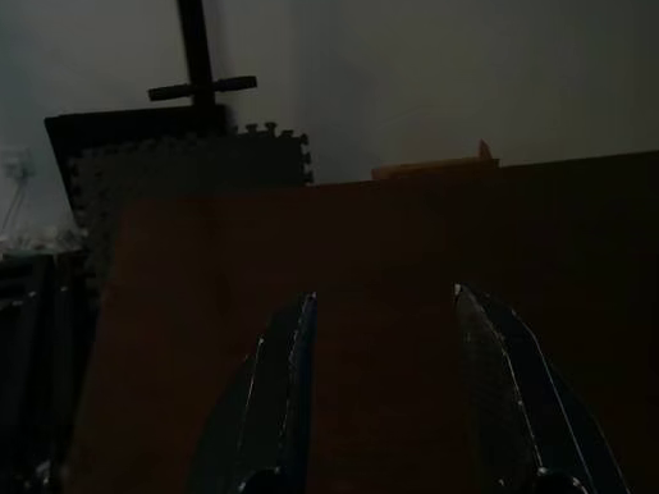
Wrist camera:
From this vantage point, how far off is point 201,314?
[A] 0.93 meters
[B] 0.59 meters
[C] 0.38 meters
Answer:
C
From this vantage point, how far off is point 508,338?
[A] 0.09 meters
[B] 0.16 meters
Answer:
A
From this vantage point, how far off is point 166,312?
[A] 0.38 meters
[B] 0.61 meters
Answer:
A
